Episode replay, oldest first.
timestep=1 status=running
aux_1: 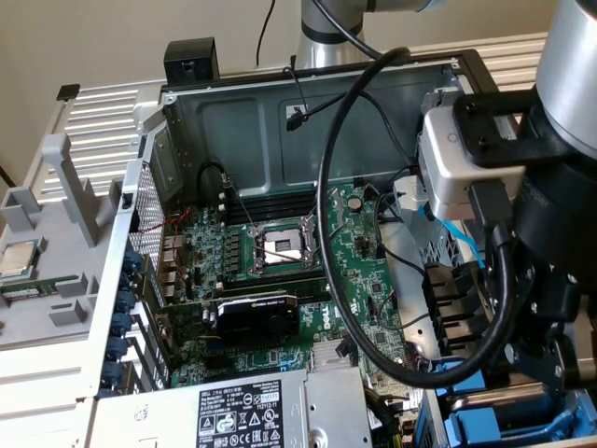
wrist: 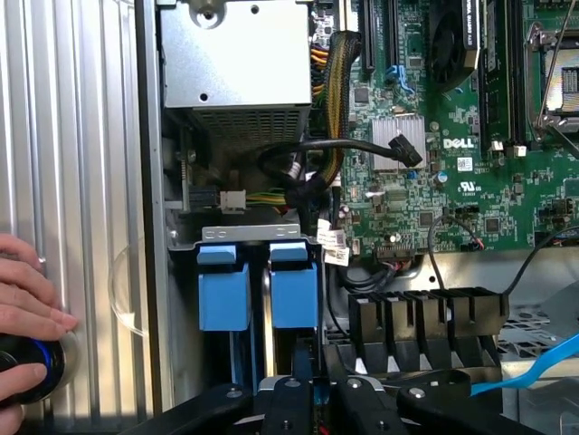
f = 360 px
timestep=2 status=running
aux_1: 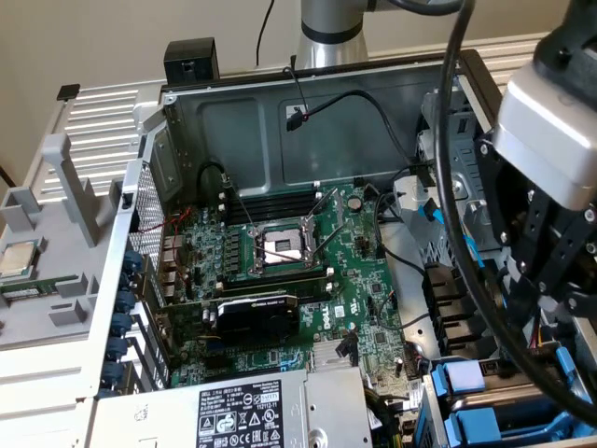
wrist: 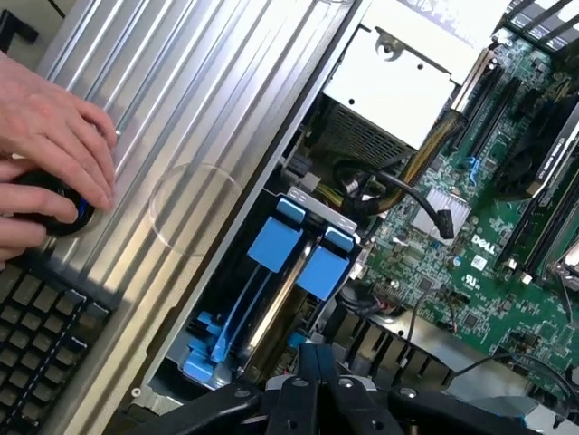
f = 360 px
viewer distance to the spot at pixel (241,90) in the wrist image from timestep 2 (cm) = 36
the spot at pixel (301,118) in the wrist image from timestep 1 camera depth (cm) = 17
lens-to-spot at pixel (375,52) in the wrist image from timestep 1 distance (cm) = 30
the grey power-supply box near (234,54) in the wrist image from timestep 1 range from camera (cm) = 15
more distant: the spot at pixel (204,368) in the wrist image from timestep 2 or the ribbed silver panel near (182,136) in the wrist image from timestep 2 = ribbed silver panel near (182,136) in the wrist image from timestep 2
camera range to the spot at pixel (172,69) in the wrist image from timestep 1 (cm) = 15
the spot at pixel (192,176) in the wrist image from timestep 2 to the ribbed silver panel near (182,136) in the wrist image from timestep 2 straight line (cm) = 4
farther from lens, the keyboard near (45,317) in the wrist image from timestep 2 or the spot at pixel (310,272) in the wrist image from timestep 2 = keyboard near (45,317) in the wrist image from timestep 2
